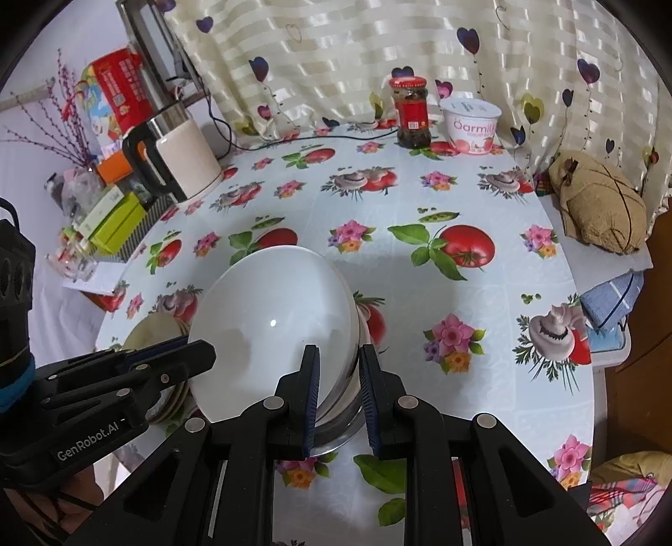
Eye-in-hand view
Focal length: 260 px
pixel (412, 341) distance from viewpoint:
0.223 m
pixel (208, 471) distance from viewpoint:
0.053 m
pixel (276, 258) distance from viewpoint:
0.160 m
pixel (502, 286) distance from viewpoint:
0.227 m
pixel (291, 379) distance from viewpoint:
0.092 m
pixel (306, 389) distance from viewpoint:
0.086 m
